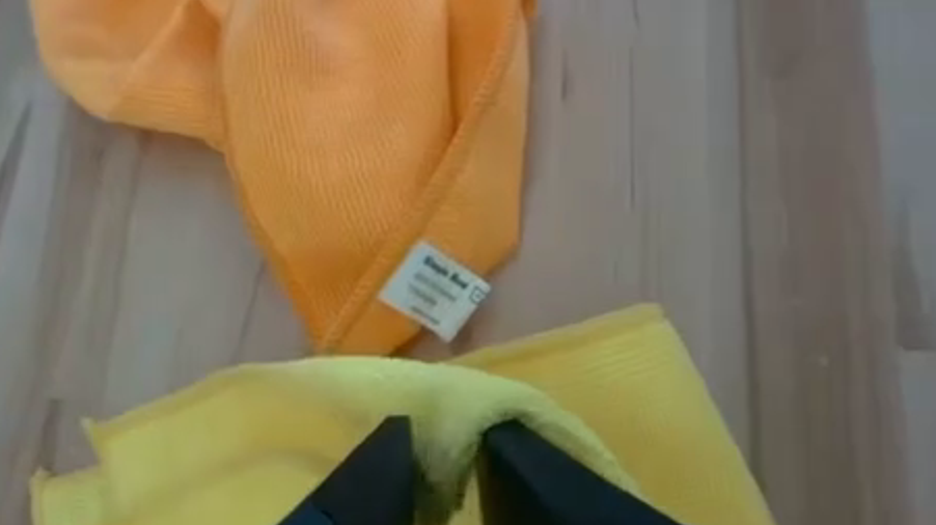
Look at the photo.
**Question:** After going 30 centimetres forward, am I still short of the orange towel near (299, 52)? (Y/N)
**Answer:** N.

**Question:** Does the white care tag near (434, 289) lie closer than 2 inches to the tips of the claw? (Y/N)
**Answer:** N.

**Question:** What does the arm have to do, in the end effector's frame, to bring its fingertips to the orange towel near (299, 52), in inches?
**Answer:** In the end effector's own frame, reaching the orange towel near (299, 52) takes a move of 1.4 inches left, 2.5 inches up and 5.1 inches forward.

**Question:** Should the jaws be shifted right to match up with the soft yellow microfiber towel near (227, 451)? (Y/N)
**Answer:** N.

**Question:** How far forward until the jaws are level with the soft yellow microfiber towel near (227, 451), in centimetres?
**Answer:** The soft yellow microfiber towel near (227, 451) is 8.2 centimetres ahead.

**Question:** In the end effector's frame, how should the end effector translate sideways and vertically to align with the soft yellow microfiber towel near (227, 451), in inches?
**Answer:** The in-plane displacement from the gripper axis to the soft yellow microfiber towel near (227, 451) amounts to 2.2 inches left and 2.0 inches down.

